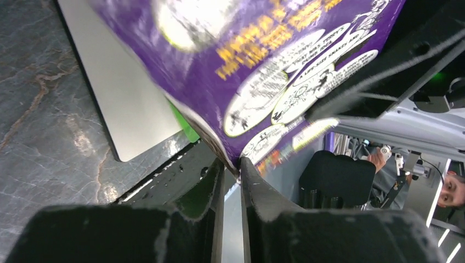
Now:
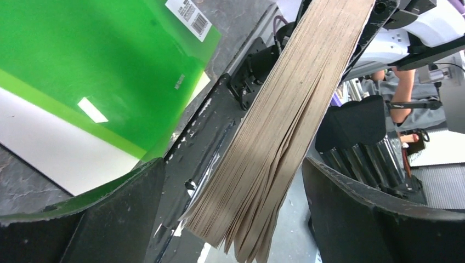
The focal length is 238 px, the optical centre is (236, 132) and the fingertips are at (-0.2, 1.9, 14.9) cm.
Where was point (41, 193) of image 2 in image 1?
[84, 121]
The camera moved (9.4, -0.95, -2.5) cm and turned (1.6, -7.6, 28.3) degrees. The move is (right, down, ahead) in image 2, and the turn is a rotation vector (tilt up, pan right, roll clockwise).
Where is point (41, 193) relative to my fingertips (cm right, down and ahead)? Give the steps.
Same point in image 1: (84, 121)
Lens distortion: small
With the camera's turn undone = (84, 121) rotated by (-1.6, 7.6, -28.3) degrees = (137, 189)
Parallax in x = 137 − 41 = 96 px
Pixels from centre = 137 − 236 = -99 px
Depth = (focal length × move right − pixels from centre × move ahead) ÷ parallax = (238 × 9.4 − (-99) × (-2.5)) ÷ 96 = (2237.2 − 247.5) ÷ 96 = 1989.7 ÷ 96 = 20.7 cm
Right of the camera ≈ -17.2 cm
Down from the camera ≈ 5.4 cm
From the fingertips = (right, down, depth) − fingertips = (-17.2, 5.4, 20.7) − (-0.2, 1.9, 14.9) = (-17.0, 3.5, 5.8) cm
Would closing now pinch that exact spot? no
